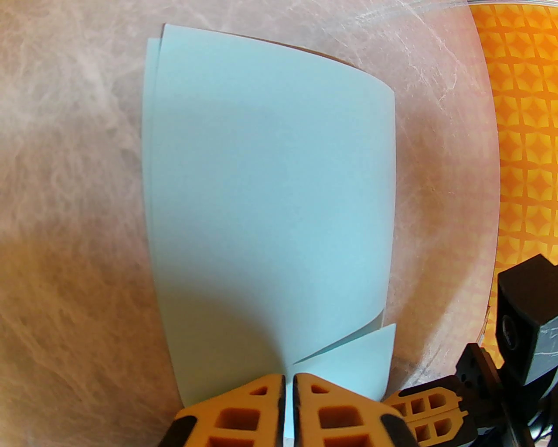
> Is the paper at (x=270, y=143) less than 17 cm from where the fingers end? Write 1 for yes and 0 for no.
1
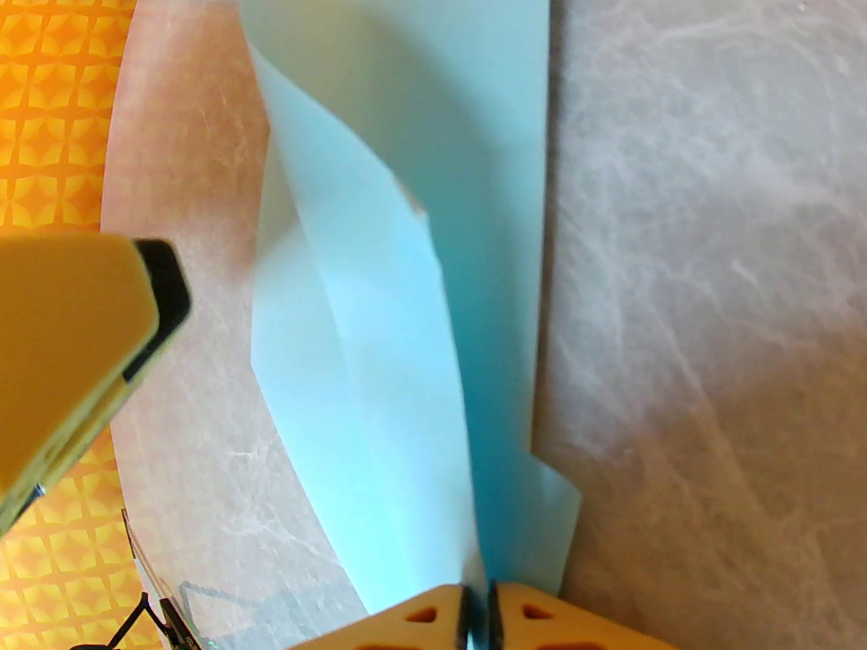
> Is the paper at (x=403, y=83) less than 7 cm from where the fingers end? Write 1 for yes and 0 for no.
0
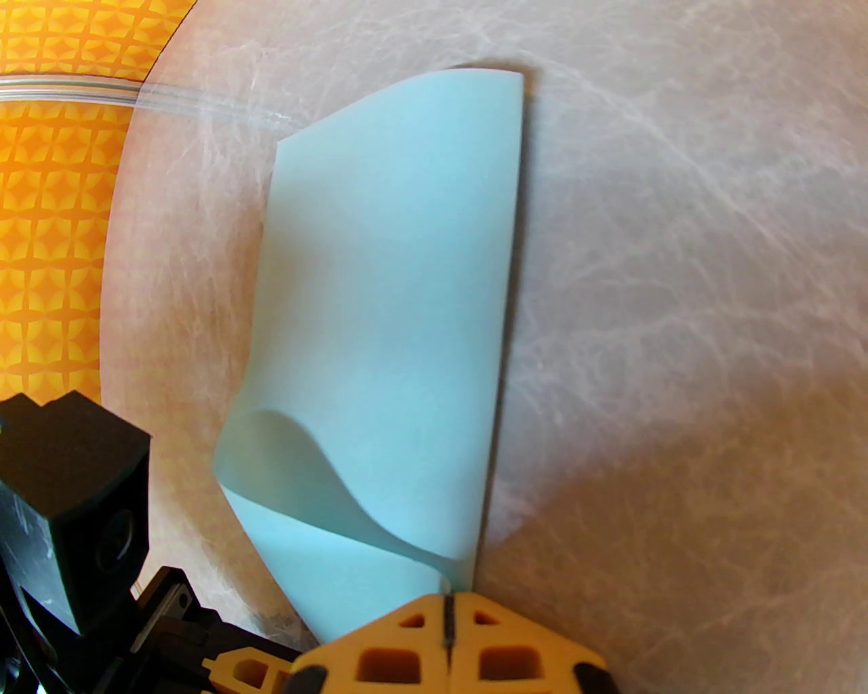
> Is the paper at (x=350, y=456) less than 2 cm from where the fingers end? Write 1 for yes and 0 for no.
0
